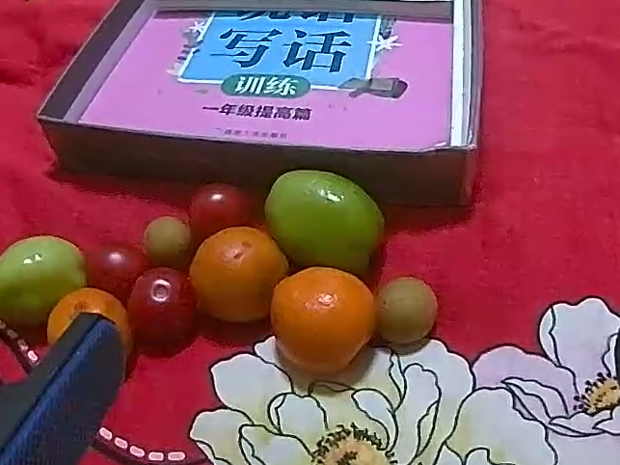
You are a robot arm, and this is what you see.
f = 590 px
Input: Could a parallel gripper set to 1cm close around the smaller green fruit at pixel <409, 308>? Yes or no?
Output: No.
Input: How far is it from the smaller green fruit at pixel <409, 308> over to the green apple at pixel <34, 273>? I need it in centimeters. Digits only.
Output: 16.3
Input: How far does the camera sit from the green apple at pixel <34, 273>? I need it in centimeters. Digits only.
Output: 22.5
